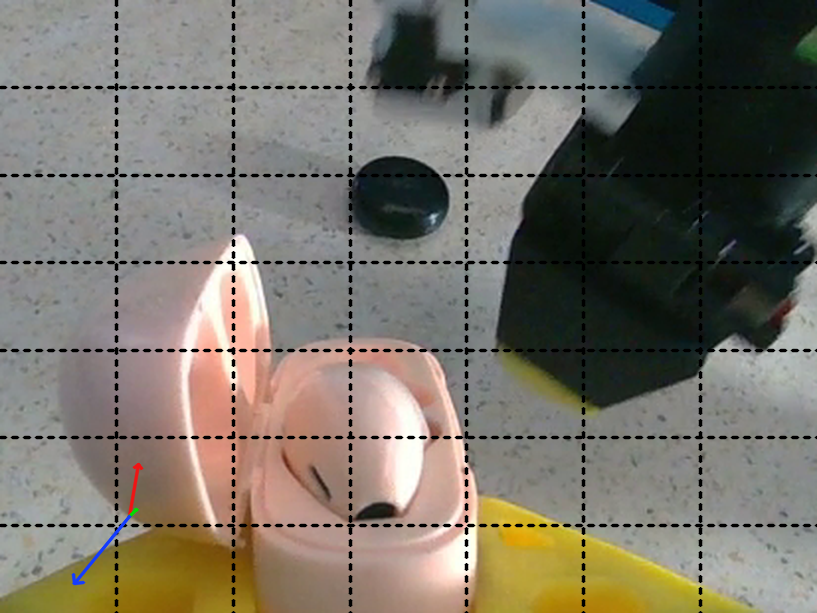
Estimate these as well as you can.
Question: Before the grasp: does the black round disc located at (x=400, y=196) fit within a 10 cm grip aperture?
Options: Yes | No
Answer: Yes

